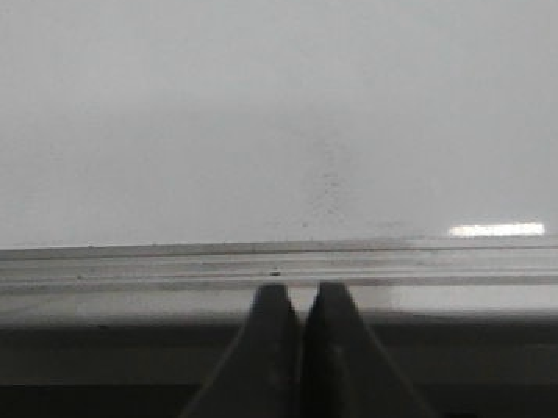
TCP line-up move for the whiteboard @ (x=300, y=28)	0 in right, 1 in up
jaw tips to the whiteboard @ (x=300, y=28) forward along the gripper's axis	4 in
